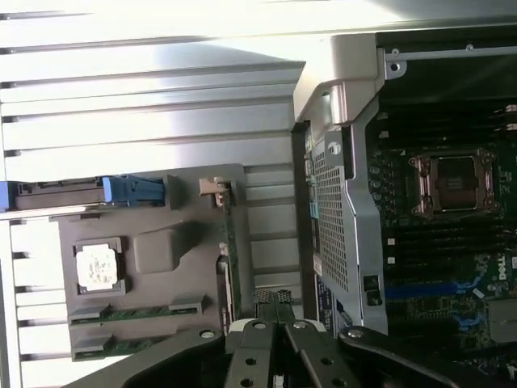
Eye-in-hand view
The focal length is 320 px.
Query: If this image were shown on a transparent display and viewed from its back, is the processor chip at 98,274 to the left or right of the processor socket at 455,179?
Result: right
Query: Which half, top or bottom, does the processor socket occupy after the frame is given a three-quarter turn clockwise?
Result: top
